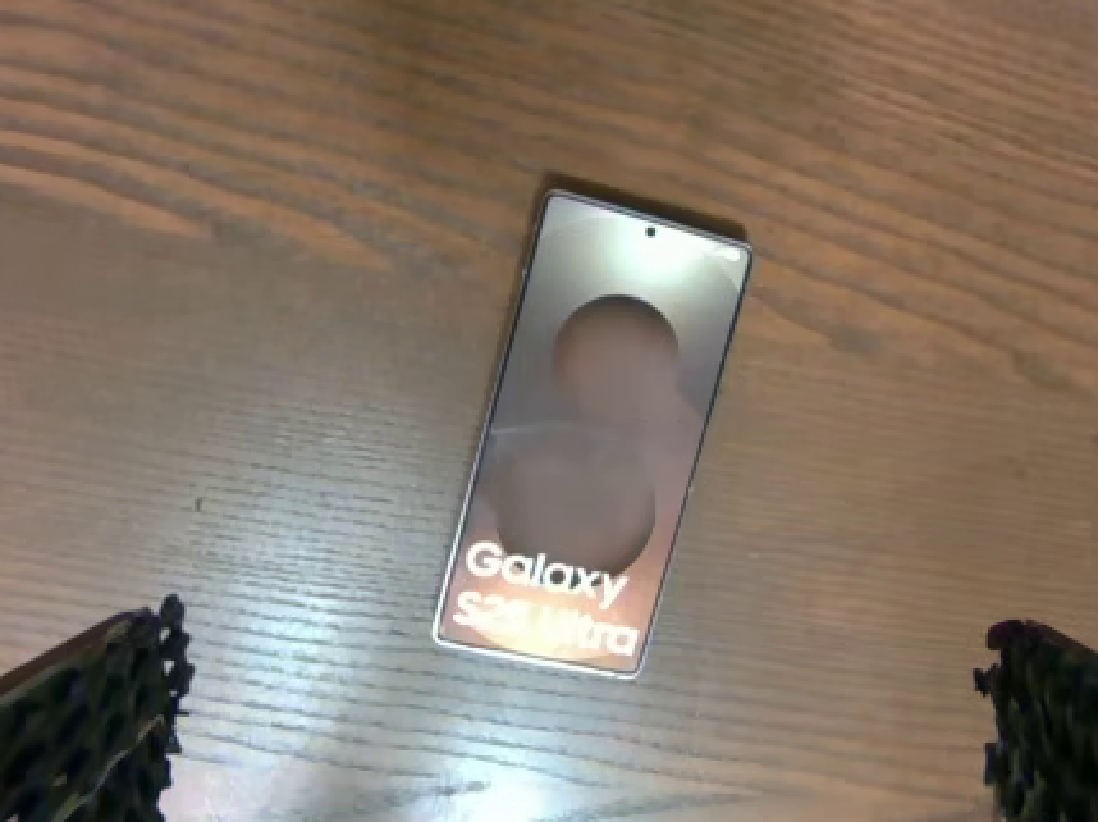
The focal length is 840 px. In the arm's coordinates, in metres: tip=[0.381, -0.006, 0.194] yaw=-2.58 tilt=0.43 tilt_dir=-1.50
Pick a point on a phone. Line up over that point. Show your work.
Phone: pixel (636, 280)
Where the gripper would land: (480, 422)
Gap right in the picture ≈ 0.054 m
Gap up in the picture ≈ 0.050 m
Picture right, in the arm's axes = (cos(yaw), sin(yaw)) = (cos(-2.58), sin(-2.58)) = (-0.846, -0.533)
Picture up, in the arm's axes = (-sin(yaw), cos(yaw)) = (0.533, -0.846)
Move = gap right × picture right + gap up × picture up = 0.054 × (-0.846, -0.533) + 0.050 × (0.533, -0.846) = (-0.019, -0.071) m
Target = tip + move = (0.381, -0.006) + (-0.019, -0.071) = (0.362, -0.077) m
Distance to move = √((-0.019)² + (-0.071)²) = 0.073 m
Lined up before moving (within 0.02 m)? 0.073 ≥ 0.02, so no
